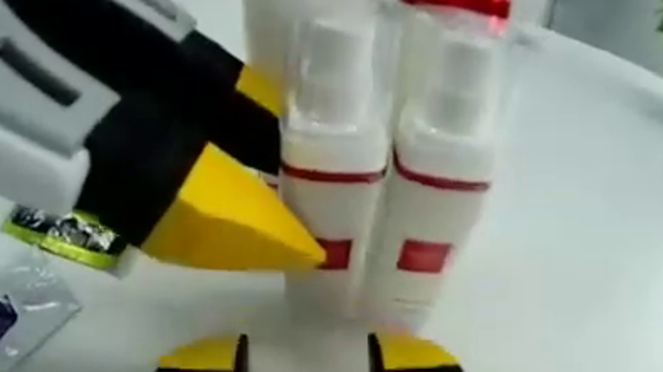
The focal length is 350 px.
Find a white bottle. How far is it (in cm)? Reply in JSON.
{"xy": [334, 134], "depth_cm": 8.2}
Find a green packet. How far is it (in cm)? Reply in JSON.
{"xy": [76, 238], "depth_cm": 16.4}
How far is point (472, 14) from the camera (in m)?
0.090
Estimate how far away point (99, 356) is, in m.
0.116
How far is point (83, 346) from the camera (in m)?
0.118
